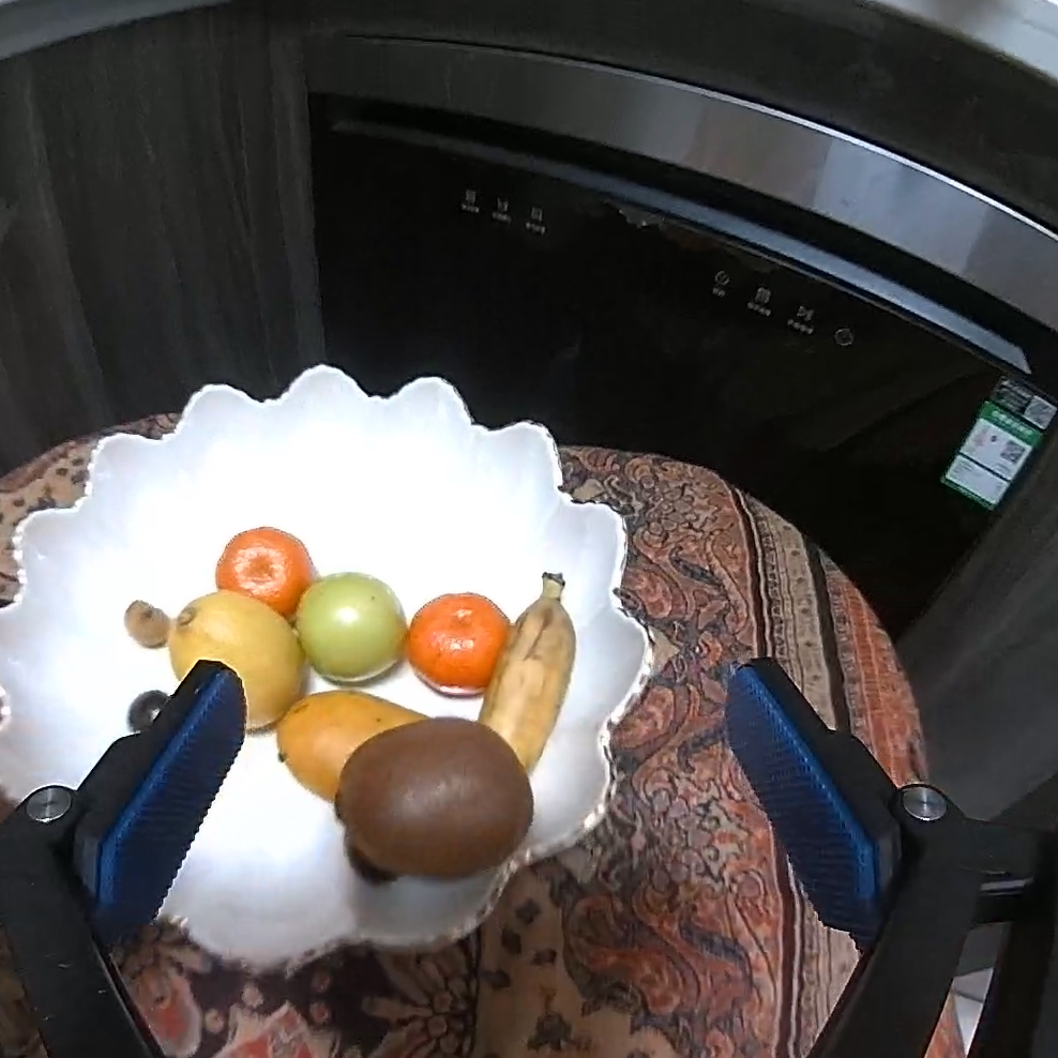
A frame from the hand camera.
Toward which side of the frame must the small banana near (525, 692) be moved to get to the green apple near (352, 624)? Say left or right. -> left
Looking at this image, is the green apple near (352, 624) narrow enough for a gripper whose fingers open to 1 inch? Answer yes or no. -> No
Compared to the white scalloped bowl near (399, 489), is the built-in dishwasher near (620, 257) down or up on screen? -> up
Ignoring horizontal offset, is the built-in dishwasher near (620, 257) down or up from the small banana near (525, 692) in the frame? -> up
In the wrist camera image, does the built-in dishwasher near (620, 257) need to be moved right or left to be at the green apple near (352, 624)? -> left
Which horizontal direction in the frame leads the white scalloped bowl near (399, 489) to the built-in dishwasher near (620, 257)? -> right
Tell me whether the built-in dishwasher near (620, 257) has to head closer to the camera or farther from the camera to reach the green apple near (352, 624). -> closer
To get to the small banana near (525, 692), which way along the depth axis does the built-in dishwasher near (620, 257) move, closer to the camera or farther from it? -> closer
